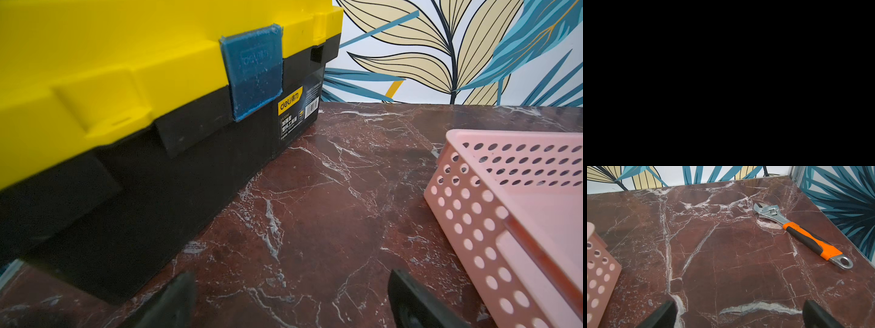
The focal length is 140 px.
the orange-handled wrench near <799, 230> distance from lens (millimeters) = 256
the orange-handled wrench near <799, 230> lateral offset (millimeters; positive means left) = -114
